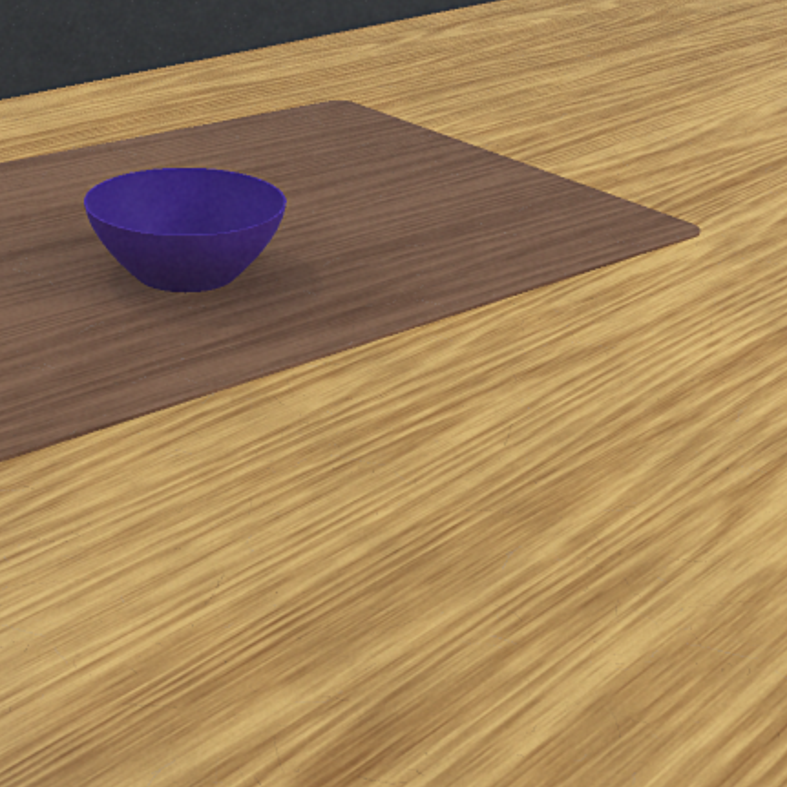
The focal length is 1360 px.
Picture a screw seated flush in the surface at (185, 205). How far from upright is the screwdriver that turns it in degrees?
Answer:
58
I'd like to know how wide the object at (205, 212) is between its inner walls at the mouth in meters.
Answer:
0.104
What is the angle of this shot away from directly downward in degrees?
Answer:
63
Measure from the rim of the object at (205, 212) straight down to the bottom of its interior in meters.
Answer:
0.036
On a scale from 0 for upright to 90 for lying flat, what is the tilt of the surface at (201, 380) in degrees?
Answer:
90
